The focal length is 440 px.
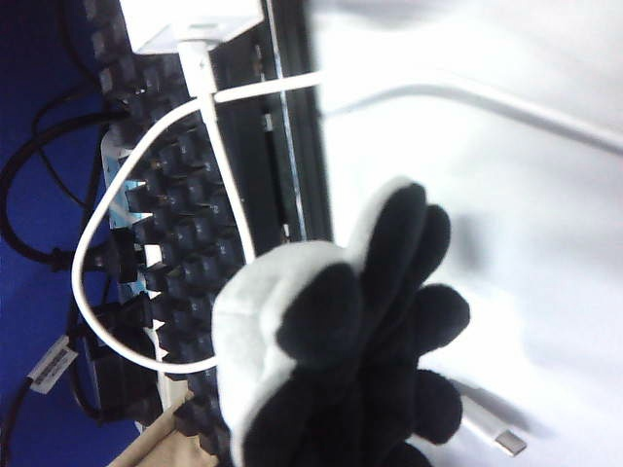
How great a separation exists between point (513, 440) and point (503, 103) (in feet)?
0.34

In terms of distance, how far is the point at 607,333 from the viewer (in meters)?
0.12

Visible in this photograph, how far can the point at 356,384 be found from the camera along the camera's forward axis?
9.7 cm

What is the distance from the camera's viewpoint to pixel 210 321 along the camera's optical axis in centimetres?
22.6

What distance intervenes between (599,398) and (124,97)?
250 millimetres

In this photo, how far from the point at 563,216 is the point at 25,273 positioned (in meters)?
0.39

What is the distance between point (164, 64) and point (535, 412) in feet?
0.66

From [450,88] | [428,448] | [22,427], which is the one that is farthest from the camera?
[22,427]

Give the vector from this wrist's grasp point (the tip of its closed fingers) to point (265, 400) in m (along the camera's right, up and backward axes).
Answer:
(-0.002, 0.005, 0.007)

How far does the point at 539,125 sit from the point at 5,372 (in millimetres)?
438

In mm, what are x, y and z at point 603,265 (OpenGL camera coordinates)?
(74, -8, -116)

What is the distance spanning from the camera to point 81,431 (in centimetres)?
43.0

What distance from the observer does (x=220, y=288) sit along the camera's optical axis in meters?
0.21

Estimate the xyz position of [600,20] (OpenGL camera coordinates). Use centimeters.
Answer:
(6.7, 5.1, -10.6)

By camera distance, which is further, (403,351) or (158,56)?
(158,56)

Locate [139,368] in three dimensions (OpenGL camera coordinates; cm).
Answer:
(-13.1, -9.7, -32.3)

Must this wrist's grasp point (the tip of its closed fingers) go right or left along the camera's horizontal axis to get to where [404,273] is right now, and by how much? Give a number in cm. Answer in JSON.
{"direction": "right", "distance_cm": 2.8}

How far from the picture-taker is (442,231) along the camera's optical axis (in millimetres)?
114

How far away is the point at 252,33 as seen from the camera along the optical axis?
6.67 inches

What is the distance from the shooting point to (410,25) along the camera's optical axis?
0.482ft

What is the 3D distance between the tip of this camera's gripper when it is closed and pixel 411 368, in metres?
0.04

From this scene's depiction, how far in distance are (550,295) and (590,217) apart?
0.03 m

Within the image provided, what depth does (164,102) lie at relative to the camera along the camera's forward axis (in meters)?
0.21

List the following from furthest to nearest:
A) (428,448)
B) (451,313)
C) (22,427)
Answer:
(22,427)
(428,448)
(451,313)

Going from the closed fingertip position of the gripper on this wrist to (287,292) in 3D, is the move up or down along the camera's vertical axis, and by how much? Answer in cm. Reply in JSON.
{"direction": "up", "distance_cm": 2.6}

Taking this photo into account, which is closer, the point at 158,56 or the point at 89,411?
the point at 158,56
